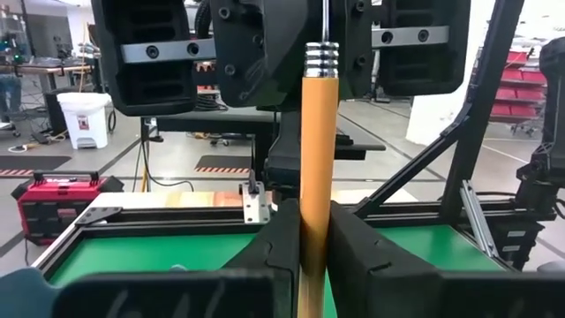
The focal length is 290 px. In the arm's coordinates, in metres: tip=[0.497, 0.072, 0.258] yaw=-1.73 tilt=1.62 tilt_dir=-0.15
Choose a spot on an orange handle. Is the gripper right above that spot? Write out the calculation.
Orange handle: pixel (314, 177)
Where the gripper would land: below the image
Error right in the image ≈ -0.002 m
Error up in the image ≈ -0.018 m (measured in the arm's xy plane; from this camera angle, the point appears above the landing spot)
Image right, in the arm's axes = (cos(yaw), sin(yaw)) = (cos(-1.73), sin(-1.73)) = (-0.159, -0.987)
Image up, in the arm's axes = (-sin(yaw), cos(yaw)) = (0.987, -0.159)
Move = error right × image right + error up × image up = -0.002 × (-0.159, -0.987) + (-0.018) × (0.987, -0.159) = (-0.017, 0.005) m
Goal = tip + move = (0.497, 0.072) + (-0.017, 0.005) = (0.480, 0.077) m
Length of the move = √((-0.017)² + 0.005²) = 0.018 m
Lined up (within 0.02 m)? 0.018 < 0.02, so yes
